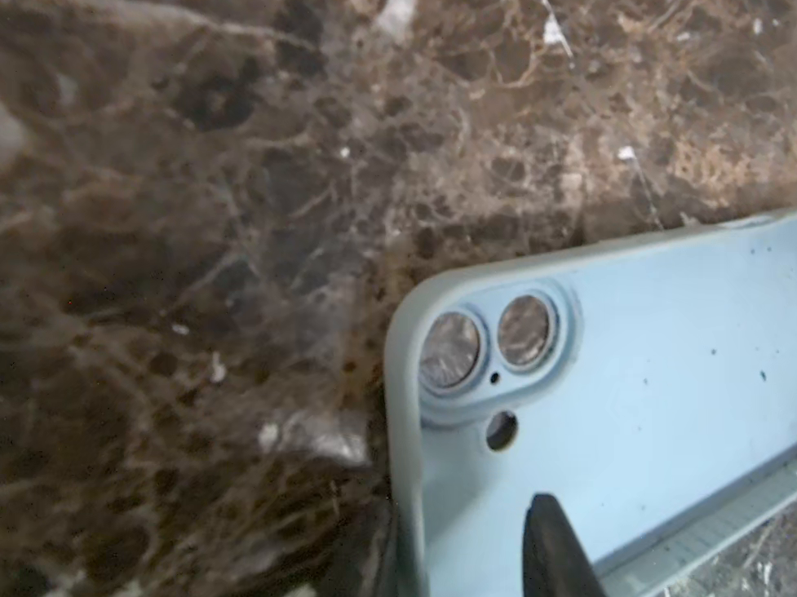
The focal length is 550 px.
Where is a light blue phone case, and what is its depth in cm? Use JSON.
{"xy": [678, 411], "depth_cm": 13.6}
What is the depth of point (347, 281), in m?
0.09
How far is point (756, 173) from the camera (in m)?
0.15
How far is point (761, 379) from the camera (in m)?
0.15
